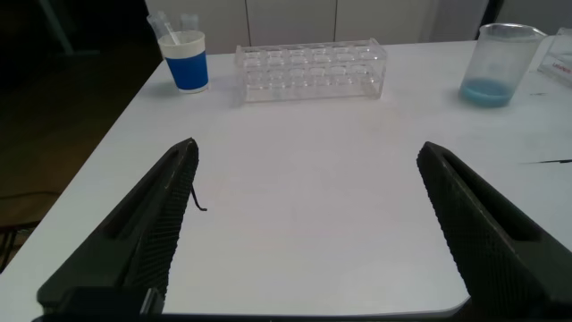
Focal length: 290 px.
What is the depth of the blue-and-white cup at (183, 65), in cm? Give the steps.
True size ≈ 10.6 cm
Endpoints: (180, 31), (186, 92)
Apparent size = sqrt((186 - 180)^2 + (92 - 31)^2) = 61 px
Depth = focal length * true size / apparent size = 290 * 10.6 / 61 = 50.4 cm
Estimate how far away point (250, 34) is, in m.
1.331
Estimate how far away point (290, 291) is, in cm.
24.6
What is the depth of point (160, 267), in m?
0.081
